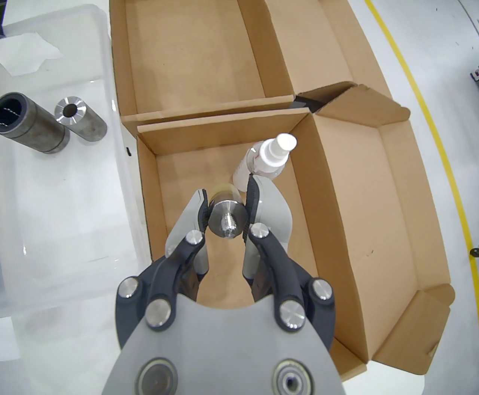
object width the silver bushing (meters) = 0.037
